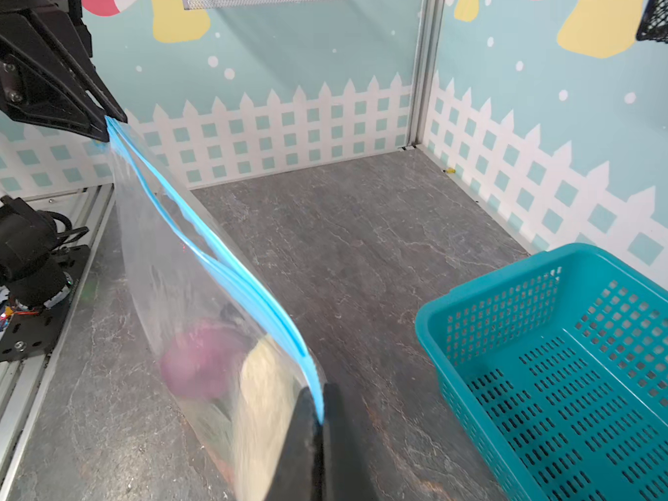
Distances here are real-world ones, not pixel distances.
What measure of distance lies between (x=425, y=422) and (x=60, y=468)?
384mm

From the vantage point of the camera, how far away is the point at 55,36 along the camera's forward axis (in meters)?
0.195

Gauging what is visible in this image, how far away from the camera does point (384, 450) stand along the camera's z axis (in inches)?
14.24

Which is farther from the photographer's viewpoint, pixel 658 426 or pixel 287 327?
pixel 658 426

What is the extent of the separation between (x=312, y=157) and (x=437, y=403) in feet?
2.009

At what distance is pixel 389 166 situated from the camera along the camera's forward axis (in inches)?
29.74

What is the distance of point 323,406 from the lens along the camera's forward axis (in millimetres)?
86

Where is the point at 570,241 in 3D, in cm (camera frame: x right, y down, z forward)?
(36.6, -1.5, 53.0)

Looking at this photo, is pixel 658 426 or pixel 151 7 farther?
pixel 151 7

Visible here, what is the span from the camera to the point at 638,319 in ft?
1.246

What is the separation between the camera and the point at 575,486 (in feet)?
1.109

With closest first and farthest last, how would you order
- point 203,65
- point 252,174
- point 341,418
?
1. point 341,418
2. point 203,65
3. point 252,174

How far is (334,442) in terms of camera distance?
75 millimetres

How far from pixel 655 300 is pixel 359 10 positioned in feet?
2.156

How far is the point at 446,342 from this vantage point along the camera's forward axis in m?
0.377

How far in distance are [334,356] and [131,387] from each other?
250 mm

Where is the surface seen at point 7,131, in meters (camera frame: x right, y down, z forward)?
(-0.634, -0.217, 0.601)
